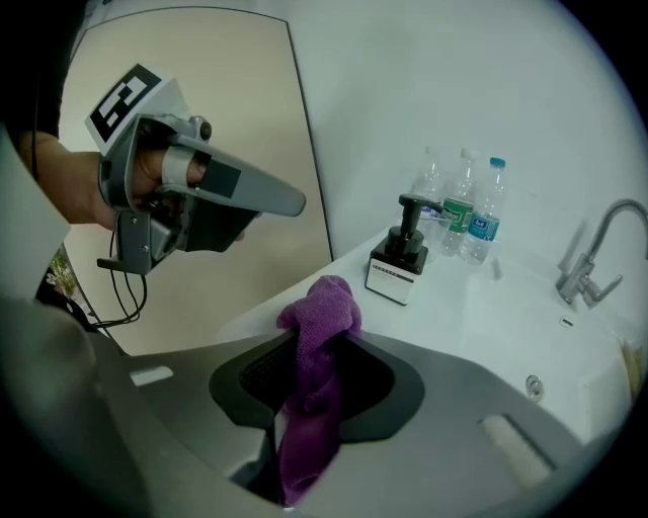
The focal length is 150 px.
- direct distance the purple cloth seen at (x=316, y=369)–point (x=231, y=197): 5 in.
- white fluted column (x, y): Can't see any white fluted column.
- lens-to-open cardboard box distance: Can't see any open cardboard box.
